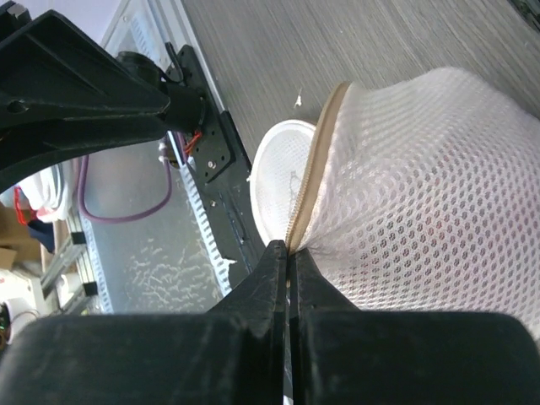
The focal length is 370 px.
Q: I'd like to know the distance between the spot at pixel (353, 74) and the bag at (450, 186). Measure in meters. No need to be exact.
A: I get 0.24 m.
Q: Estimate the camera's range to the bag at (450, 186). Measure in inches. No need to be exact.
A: Close to 6 in.
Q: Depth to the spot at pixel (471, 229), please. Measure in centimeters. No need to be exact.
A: Looks like 15 cm.
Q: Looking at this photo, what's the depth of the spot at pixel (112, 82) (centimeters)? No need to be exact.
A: I'd estimate 23 cm.
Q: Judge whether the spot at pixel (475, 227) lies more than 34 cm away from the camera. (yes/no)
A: No
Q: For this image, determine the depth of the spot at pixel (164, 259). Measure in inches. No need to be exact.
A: Its depth is about 24 in.
